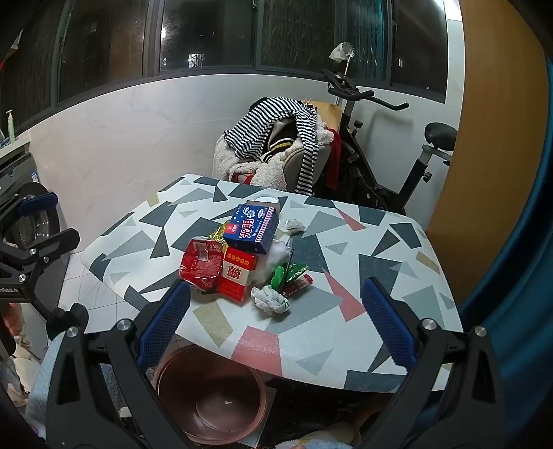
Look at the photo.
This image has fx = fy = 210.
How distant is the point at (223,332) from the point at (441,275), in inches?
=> 21 inches
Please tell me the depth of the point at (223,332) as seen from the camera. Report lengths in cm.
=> 32 centimeters
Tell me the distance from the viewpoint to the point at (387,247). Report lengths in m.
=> 0.52 meters
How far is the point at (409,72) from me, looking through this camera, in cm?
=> 96 centimeters
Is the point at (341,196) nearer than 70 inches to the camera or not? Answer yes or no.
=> yes
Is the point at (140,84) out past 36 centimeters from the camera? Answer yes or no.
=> yes
